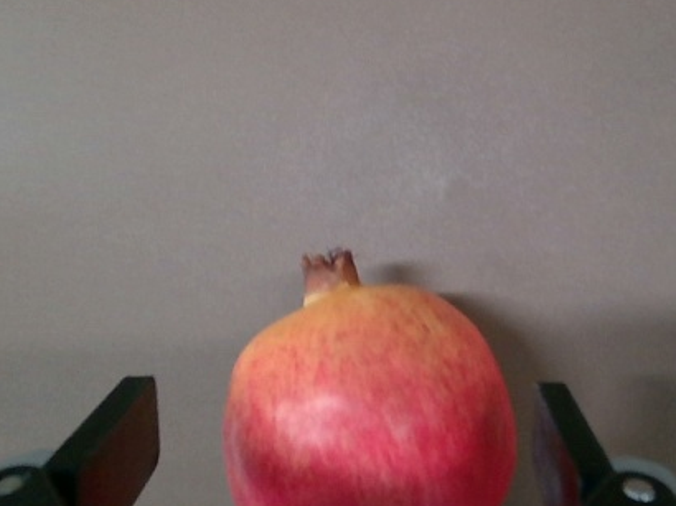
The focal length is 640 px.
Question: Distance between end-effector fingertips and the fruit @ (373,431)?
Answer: approx 3.0 centimetres

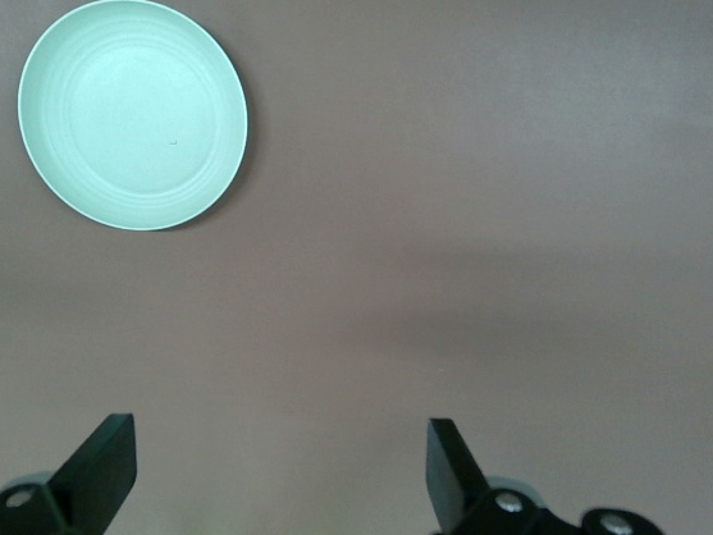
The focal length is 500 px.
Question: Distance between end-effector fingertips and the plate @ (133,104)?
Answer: approx 44.2 centimetres

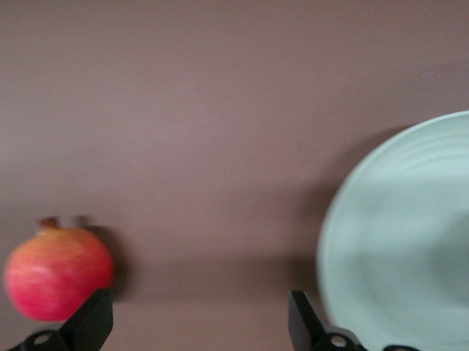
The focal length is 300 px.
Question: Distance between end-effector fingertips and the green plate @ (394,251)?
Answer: approx 17.3 centimetres

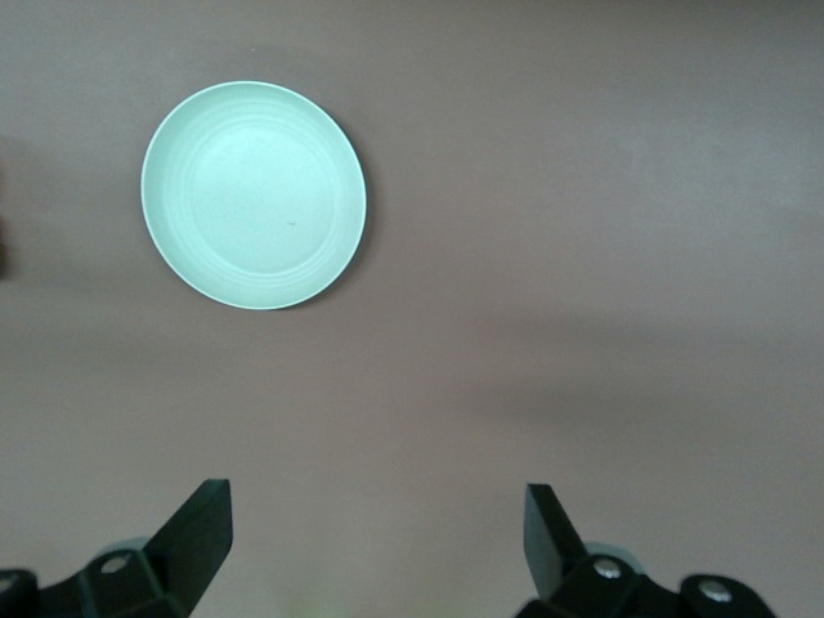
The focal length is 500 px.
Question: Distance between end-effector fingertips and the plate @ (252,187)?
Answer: approx 43.3 centimetres

